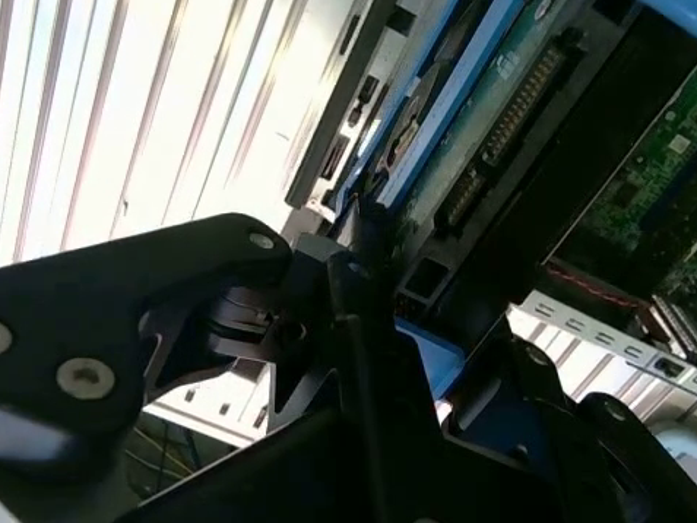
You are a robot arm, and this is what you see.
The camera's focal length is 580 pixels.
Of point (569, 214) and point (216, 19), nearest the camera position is point (569, 214).
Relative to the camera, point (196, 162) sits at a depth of 50.2 centimeters.
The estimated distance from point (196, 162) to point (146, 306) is 43.6 centimeters.
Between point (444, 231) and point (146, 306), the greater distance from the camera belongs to point (444, 231).
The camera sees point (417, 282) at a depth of 13.1 centimeters.
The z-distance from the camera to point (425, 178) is 14.6 centimeters.
